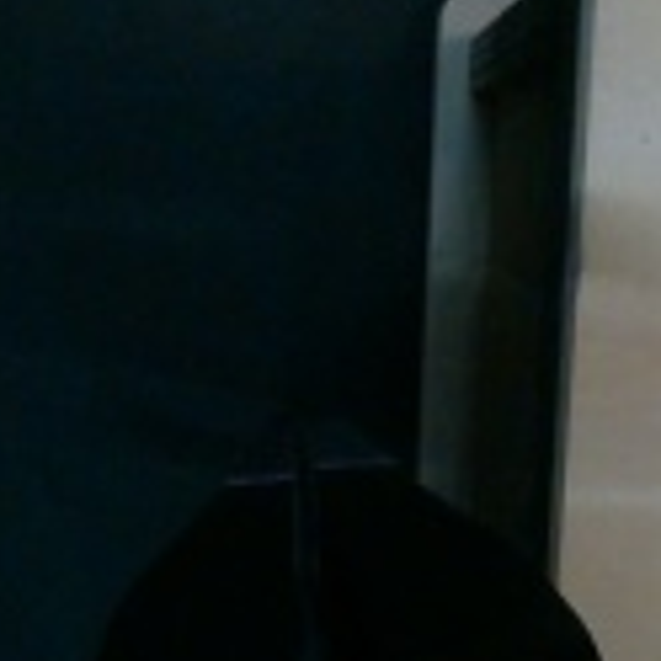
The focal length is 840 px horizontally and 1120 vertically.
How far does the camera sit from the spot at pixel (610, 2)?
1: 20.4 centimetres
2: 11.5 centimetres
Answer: 2
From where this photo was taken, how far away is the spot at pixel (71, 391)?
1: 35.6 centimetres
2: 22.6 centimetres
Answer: 2
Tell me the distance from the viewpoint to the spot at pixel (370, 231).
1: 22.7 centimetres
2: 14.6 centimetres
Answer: 1
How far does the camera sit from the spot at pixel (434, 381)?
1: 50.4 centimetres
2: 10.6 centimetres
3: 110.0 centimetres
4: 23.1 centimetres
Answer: 4
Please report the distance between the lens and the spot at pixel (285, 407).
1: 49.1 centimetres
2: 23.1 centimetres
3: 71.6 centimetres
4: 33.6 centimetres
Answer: 2
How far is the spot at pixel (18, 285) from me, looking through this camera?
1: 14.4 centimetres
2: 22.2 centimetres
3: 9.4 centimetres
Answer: 2
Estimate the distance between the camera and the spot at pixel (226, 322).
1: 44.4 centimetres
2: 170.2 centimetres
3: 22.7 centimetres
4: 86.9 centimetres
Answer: 3
